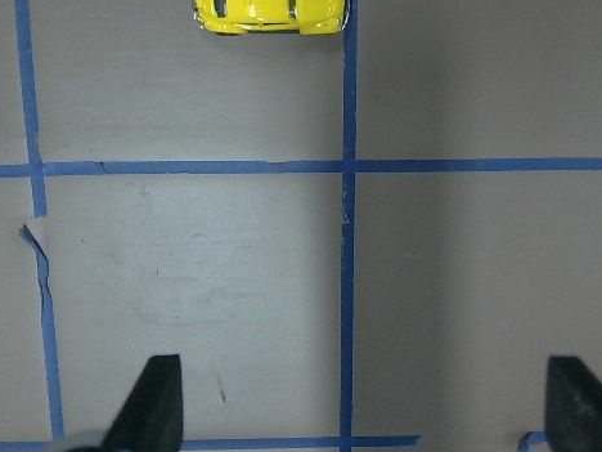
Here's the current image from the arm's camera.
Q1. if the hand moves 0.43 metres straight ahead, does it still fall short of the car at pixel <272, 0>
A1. No

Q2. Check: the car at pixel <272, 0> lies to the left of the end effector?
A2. Yes

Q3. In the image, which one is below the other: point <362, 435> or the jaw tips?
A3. Point <362, 435>

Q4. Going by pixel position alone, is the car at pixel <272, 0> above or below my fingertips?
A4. Above

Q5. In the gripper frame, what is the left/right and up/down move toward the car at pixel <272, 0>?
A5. Left by 0.041 metres, then up by 0.137 metres

